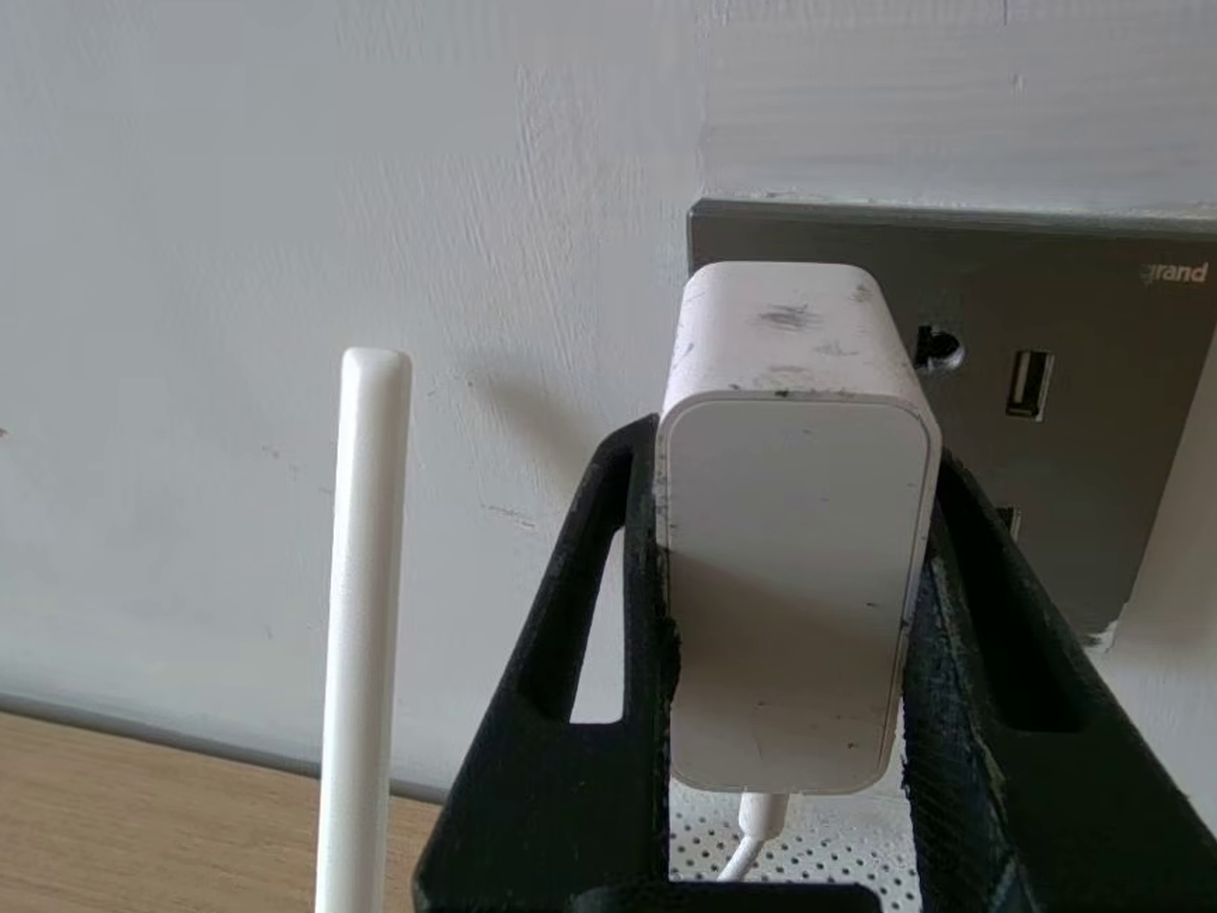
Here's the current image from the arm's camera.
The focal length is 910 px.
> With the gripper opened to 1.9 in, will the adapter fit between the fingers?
Yes
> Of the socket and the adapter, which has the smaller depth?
The adapter
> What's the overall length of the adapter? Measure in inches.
2.8 in
